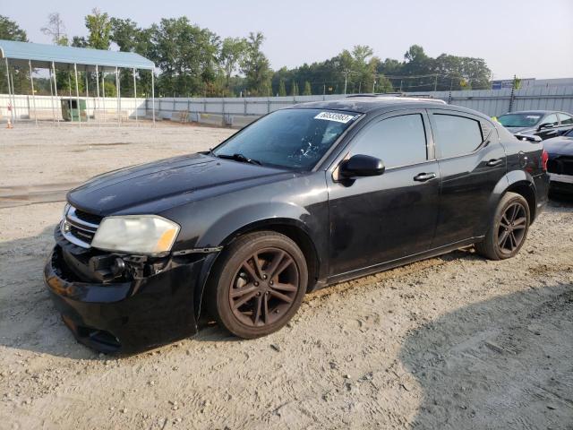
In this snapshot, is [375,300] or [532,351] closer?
[532,351]

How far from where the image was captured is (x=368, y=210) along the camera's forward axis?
11.7 feet

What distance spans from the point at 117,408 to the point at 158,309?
57cm

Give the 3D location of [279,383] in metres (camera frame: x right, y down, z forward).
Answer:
(-0.04, 1.01, 2.72)

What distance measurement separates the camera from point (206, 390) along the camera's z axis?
2.65m

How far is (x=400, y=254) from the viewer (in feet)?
12.9

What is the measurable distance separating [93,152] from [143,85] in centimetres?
6297

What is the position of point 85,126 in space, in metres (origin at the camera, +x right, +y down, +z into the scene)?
(-13.41, -5.89, 30.48)

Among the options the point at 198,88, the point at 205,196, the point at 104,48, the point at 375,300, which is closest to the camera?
the point at 205,196

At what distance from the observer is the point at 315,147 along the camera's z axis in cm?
362

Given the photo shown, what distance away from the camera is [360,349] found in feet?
10.2

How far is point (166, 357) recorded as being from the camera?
9.71 ft

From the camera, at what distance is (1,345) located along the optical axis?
304cm

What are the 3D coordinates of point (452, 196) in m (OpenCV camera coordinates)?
(1.51, -0.17, 4.14)

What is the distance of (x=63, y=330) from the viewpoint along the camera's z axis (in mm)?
3238

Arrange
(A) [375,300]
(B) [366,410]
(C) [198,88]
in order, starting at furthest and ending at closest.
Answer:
1. (C) [198,88]
2. (A) [375,300]
3. (B) [366,410]

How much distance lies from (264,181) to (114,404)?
1.66 meters

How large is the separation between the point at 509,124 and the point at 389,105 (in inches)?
413

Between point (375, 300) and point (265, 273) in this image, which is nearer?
point (265, 273)

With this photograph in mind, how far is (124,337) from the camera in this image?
2.74m

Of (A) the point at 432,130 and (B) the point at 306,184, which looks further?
(A) the point at 432,130

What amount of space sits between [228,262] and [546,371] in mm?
2136

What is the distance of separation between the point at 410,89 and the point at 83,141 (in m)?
64.6
